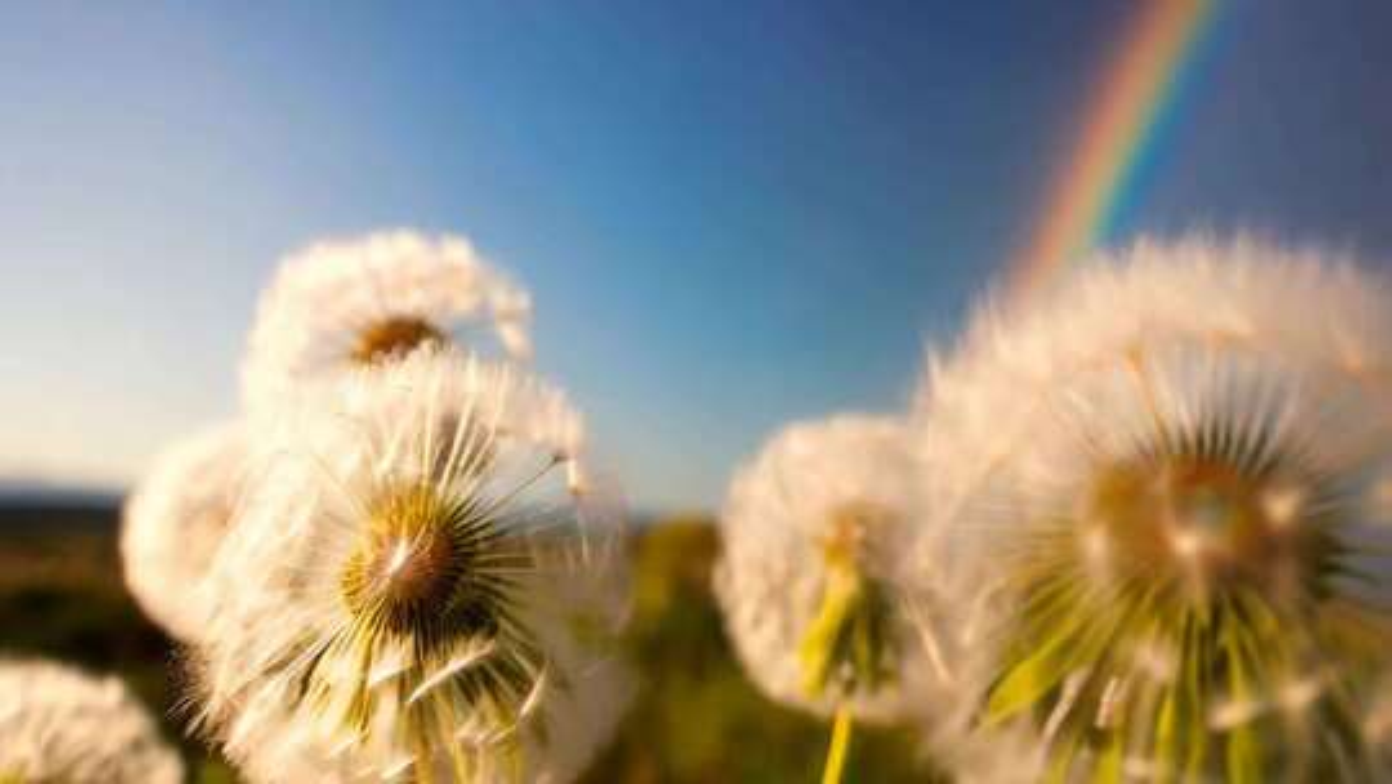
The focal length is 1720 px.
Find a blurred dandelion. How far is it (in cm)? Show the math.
Position in the image: (377, 308)
Edges: (251, 333), (511, 282)
Apparent size = √((511 - 251)² + (333 - 282)²) = 265 px
Actual size ≈ 4.2 cm
Distance from the camera = focal length × actual size / apparent size = 1720 × 4.2 / 265 = 27.3 cm
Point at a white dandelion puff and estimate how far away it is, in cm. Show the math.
Position in the image: (828, 571)
Edges: (810, 424), (846, 710)
Apparent size = √((846 - 810)² + (710 - 424)²) = 288 px
Actual size ≈ 4.4 cm
Distance from the camera = focal length × actual size / apparent size = 1720 × 4.4 / 288 = 26.3 cm
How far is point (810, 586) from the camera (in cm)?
26.6
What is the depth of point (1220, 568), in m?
0.178
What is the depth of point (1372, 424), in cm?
17.7
